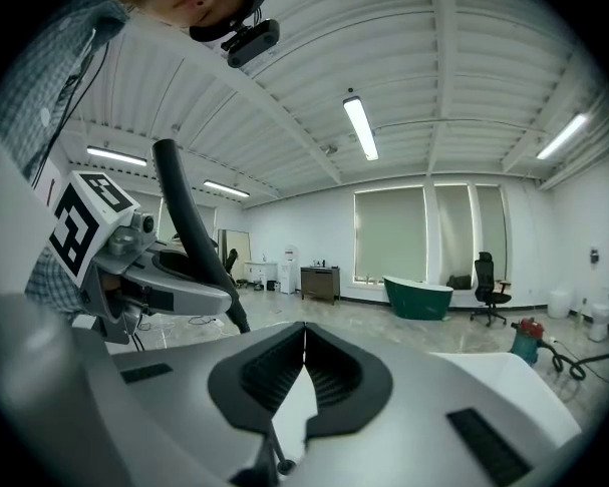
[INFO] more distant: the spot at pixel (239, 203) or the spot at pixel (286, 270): the spot at pixel (239, 203)
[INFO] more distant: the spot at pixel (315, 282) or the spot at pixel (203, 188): the spot at pixel (203, 188)
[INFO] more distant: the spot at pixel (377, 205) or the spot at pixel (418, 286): the spot at pixel (377, 205)
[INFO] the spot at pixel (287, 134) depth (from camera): 2.11 metres
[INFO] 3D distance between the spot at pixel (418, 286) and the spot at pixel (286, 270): 3.04 metres
